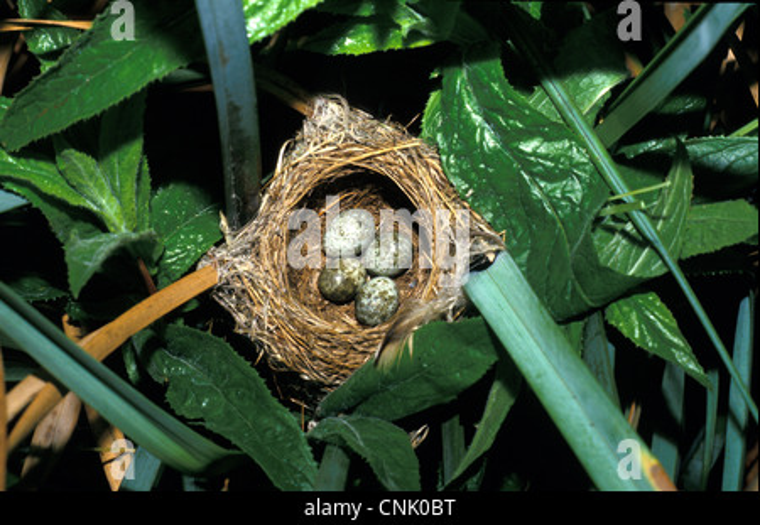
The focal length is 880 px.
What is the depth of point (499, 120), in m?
0.256
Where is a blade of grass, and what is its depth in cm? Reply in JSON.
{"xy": [561, 378], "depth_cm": 22.6}
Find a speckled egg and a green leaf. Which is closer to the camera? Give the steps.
Speckled egg: pixel (348, 233), depth ≈ 32.0 cm
Green leaf: pixel (521, 178), depth ≈ 25.7 cm
Compare the depths: 25.7 < 32.0
Answer: green leaf
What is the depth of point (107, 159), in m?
0.244
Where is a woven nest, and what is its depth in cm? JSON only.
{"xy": [306, 184], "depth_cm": 28.1}
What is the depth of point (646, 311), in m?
0.255
